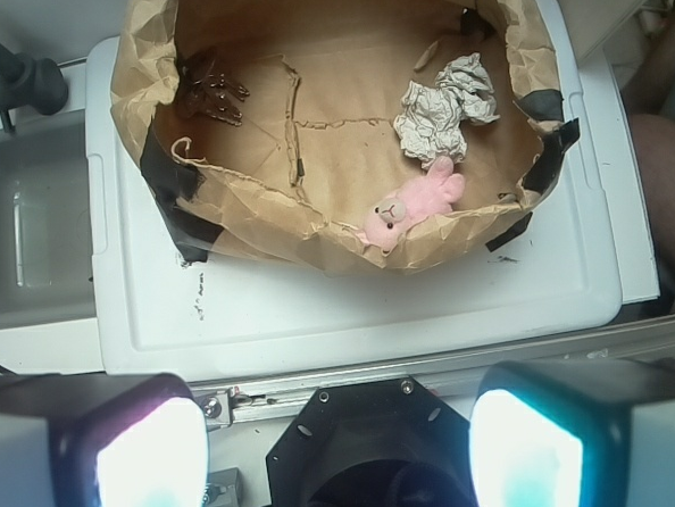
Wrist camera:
### Point column 516, row 64 is it farther from camera than point column 659, row 332? (yes/no)
no

### How far does the camera sit from point column 201, row 173 in cm? Round it.
17

### I'm trying to figure out if the basin near column 47, row 202 or point column 476, row 322 is closer to the camera. Which?
point column 476, row 322

### For this image, determine the depth of point column 568, row 91. In cm, please. Round it.
30

### Let me know the depth of point column 341, row 304. In cm, please. Round it.
29

### I want to know how far point column 584, row 97 is from the camera. In cm, please. Round it.
31

